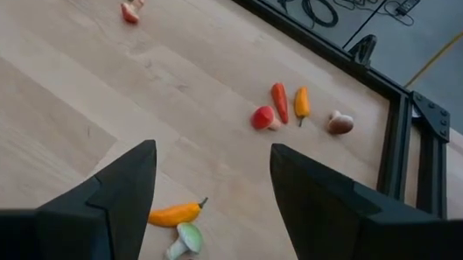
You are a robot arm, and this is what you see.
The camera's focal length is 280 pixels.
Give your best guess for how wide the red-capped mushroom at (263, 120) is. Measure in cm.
2.8 centimeters

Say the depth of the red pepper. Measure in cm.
36.7 centimeters

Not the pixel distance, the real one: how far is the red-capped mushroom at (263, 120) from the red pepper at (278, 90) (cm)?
6.1 centimeters

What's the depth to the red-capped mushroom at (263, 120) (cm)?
32.9 centimeters

